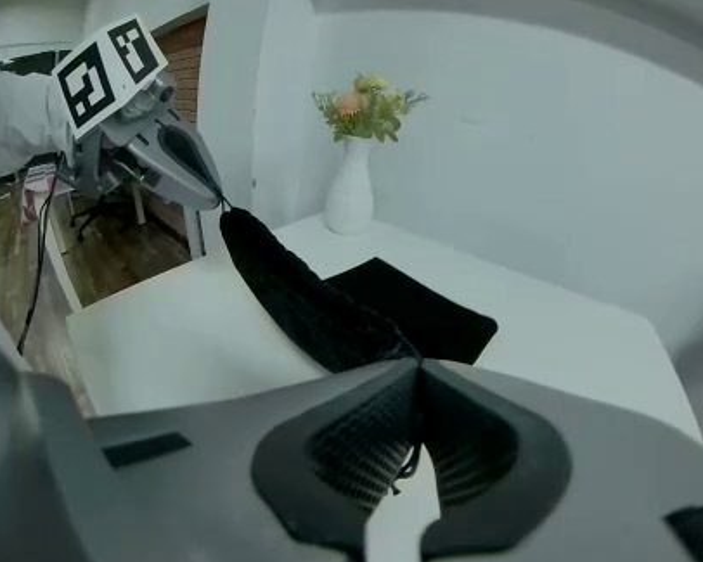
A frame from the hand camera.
Please determine whether point (574, 120) is closer to the camera than point (231, 187). (Y/N)
Y
Could you figure out which of point (490, 281) and point (357, 44) is farther away?
point (357, 44)
Estimate the real-world distance between point (357, 44) and point (374, 225). Measure in centimeters. Round it. Number only.
57
is point (381, 253) behind point (374, 225) depth-wise
(Y/N)
N
Please estimate how far point (574, 120) lies from point (381, 253). Measure in centimeters. Round it. Number only.
56
Point (243, 379) is how far from the camera (centimeters)? Round it. Number only.
28
